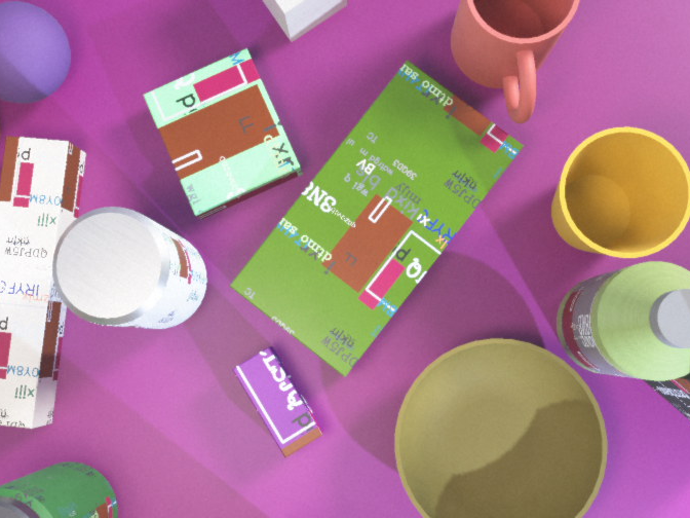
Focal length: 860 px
The bowl at pixel 500,435 has a depth from the camera of 57.4 centimetres.
A straight line from the cup at pixel 622,194 to the box at pixel 376,217 would be 17.2 centimetres long.
The can at pixel 127,270 and the box at pixel 376,217 differ in depth, and the closer of them is the can.
Measured point to point, the can at pixel 127,270 and the bowl at pixel 500,435 are 26.8 centimetres apart.
The z-distance from the camera to the surface at 466,494 is 56.8 centimetres.
Relative to the camera, the surface at 505,91 sits at a depth of 57.6 centimetres.
A straight line from the surface at 550,188 to the surface at 208,94 would be 24.1 centimetres long.
